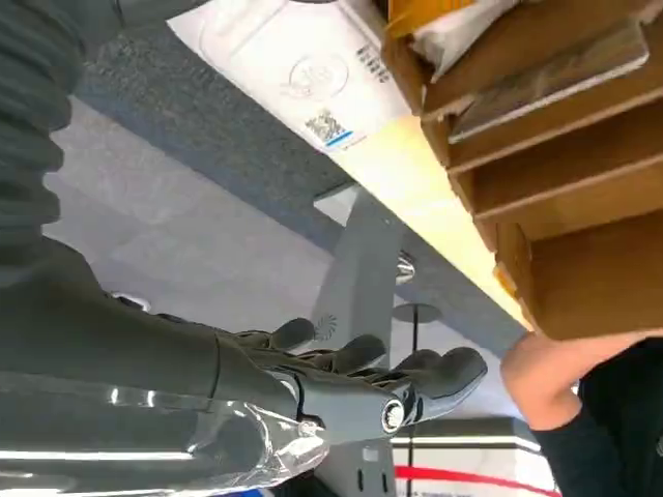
Tell me the distance from the camera to the sensor near (x=300, y=67).
~230 mm
What's the distance to the spot at pixel (x=163, y=169) from the camera position?
~1599 mm
Find the real distance, not the image one, between the sensor near (x=300, y=67) and the spot at pixel (x=447, y=232).
~227 mm
Please determine how far apart the spot at pixel (x=652, y=129) and the spot at pixel (x=107, y=136) are.
~1595 mm
Need depth of the spot at pixel (x=447, y=232) from the camera.
~406 mm
